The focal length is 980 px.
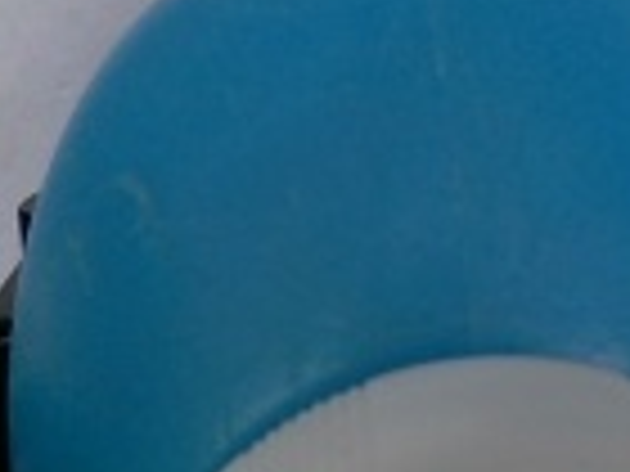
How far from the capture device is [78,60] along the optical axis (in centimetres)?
20.8

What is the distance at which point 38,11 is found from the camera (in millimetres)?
205

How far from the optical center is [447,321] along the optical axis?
0.075 metres

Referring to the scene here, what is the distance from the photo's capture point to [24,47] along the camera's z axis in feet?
0.678
